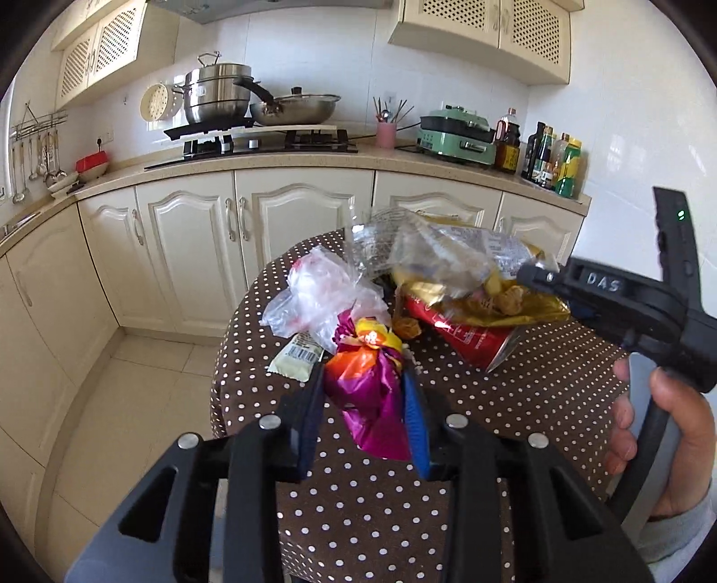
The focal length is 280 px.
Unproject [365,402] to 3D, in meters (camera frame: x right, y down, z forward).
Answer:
(0.002, 0.040, 0.102)

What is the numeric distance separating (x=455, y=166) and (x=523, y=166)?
45.2 cm

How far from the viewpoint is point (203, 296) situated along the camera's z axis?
923 millimetres

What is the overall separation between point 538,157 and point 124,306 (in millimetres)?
1871

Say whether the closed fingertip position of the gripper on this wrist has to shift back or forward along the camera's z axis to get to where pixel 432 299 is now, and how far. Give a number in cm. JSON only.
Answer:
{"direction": "forward", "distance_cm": 4.9}

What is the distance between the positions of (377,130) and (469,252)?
3.381ft

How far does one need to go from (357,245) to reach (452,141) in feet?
2.500

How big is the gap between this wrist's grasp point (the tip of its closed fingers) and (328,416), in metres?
0.063

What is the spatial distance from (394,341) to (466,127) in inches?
34.72

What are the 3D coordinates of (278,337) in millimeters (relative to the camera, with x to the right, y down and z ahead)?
(-71, 33, 229)

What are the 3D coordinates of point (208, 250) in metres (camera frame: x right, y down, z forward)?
(-0.510, -0.163, 0.814)

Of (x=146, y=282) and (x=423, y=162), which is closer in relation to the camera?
(x=423, y=162)

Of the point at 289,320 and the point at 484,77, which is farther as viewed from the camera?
the point at 484,77

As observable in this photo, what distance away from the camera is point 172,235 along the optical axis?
767 mm

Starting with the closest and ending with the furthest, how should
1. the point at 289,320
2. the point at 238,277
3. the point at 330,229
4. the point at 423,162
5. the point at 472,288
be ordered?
the point at 472,288
the point at 289,320
the point at 423,162
the point at 330,229
the point at 238,277

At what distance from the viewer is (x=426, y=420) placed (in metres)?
0.075

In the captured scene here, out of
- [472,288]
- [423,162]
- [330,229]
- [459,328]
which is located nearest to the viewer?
[472,288]

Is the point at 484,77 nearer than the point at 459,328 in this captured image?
No

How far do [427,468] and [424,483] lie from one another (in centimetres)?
10.0

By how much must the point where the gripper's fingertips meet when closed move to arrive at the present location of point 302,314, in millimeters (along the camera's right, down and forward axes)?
(-45, -23, 79)

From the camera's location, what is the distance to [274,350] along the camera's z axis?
21.7 cm

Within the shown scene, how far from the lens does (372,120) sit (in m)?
1.045

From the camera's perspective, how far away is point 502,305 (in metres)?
0.172

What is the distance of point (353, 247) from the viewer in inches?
9.30

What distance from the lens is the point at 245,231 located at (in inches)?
30.88

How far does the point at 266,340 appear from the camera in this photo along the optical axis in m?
0.226

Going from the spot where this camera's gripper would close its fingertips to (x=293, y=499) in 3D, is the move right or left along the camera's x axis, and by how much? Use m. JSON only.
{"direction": "left", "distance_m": 0.038}
